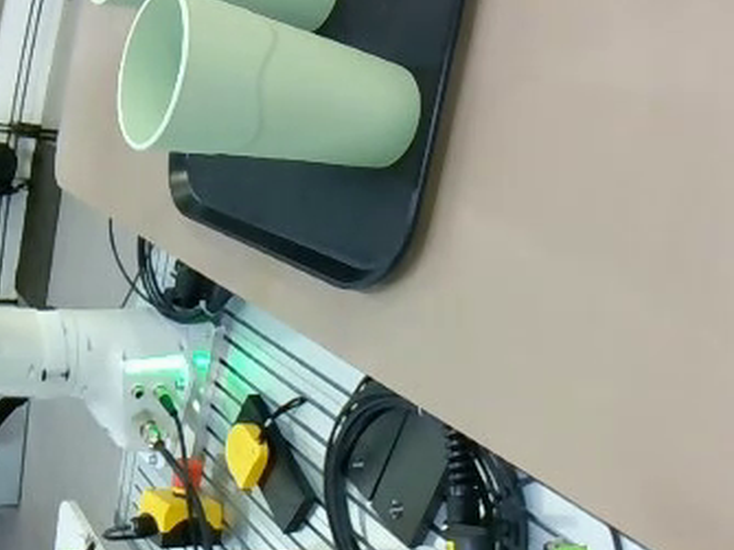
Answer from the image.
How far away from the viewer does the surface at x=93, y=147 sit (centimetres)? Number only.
91.3
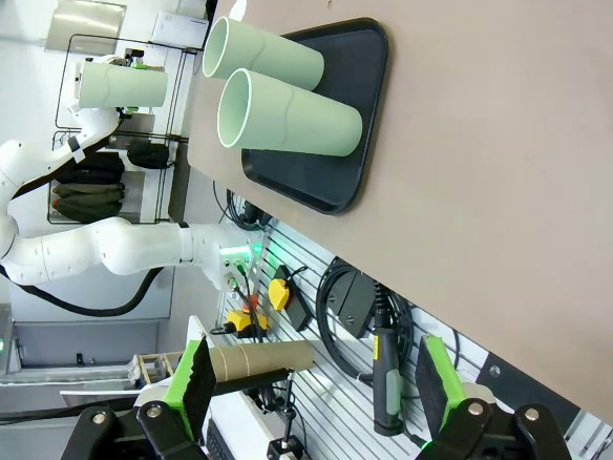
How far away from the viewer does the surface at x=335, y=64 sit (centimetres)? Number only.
50.7
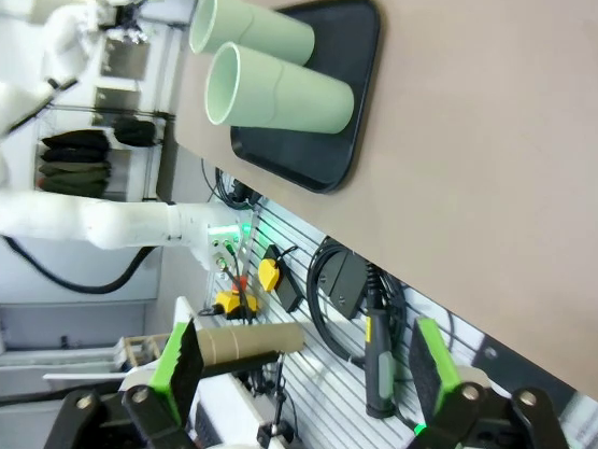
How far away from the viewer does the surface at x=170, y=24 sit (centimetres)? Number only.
368.9
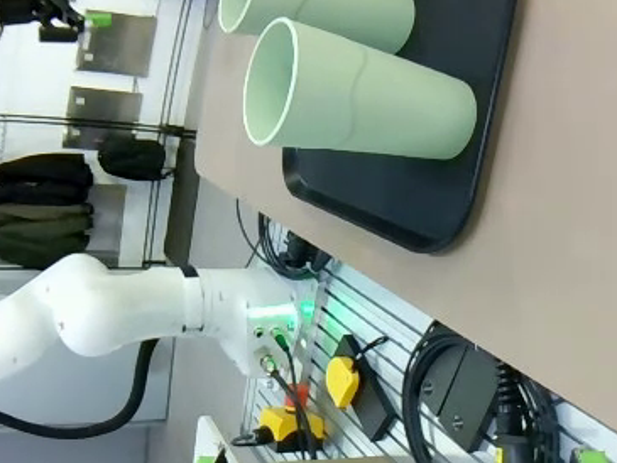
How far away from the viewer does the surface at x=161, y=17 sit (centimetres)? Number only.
407.8
